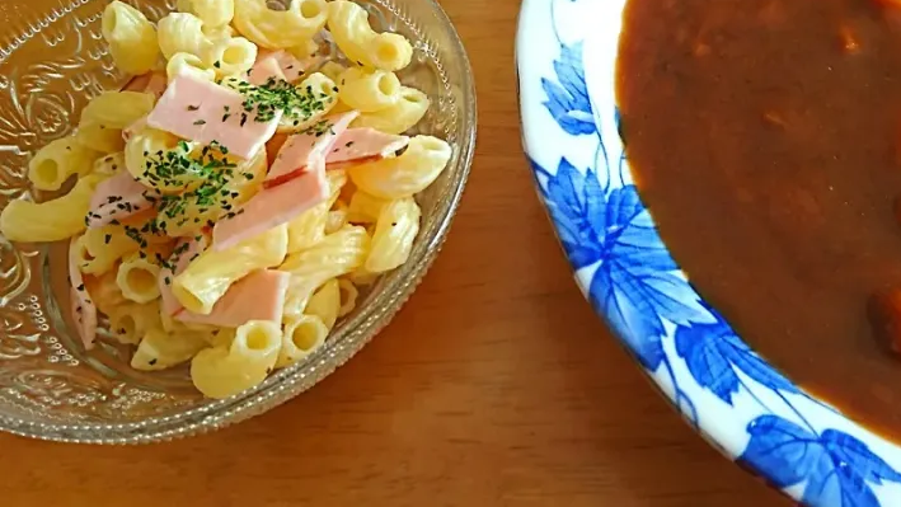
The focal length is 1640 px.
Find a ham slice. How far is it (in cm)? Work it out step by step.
Location: (210, 116)
Endpoints: (158, 99), (271, 136)
Apparent span = sqrt((271 - 158)^2 + (136 - 99)^2) = 119 px
Physical span: about 2.7 cm
Depth = focal length * physical span / apparent span = 1640 * 2.7 / 119 = 37.2 cm
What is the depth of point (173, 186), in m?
0.371
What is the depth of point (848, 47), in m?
0.414
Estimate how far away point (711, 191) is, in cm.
38.9
